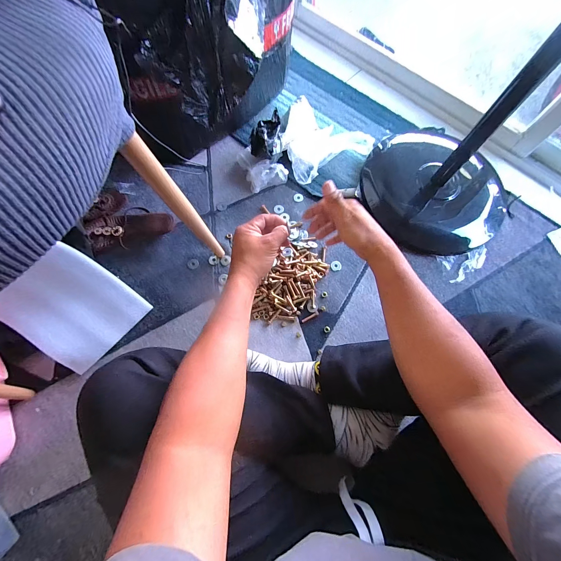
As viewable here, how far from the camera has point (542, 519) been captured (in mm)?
202

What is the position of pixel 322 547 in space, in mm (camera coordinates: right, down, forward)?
(46, 293, 297)

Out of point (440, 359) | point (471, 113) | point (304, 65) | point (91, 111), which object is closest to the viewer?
point (91, 111)

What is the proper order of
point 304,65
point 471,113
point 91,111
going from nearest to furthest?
point 91,111 < point 471,113 < point 304,65

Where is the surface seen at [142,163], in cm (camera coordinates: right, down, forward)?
(-18.2, -15.4, 35.8)

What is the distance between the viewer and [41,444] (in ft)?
1.656

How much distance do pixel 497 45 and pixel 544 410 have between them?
67.87 inches

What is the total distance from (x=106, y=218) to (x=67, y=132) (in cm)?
46.8

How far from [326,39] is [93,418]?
1.168 metres

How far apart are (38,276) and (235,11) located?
23.03 inches

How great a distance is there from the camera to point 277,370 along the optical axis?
51.0 cm

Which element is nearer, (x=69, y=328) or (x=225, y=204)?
(x=69, y=328)

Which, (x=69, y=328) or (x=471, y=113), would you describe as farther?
(x=471, y=113)

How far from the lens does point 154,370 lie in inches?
13.71

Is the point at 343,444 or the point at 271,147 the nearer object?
the point at 343,444

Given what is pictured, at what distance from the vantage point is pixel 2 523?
472 mm

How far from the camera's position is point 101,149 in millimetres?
272

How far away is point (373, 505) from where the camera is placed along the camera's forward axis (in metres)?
0.445

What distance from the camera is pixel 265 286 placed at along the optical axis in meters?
0.604

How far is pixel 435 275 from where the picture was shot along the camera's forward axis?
640 mm

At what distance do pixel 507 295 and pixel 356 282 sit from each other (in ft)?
1.133

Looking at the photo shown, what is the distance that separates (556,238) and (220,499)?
90.4 centimetres

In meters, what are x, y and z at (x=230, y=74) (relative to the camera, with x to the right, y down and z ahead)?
(-0.094, -0.387, 0.509)
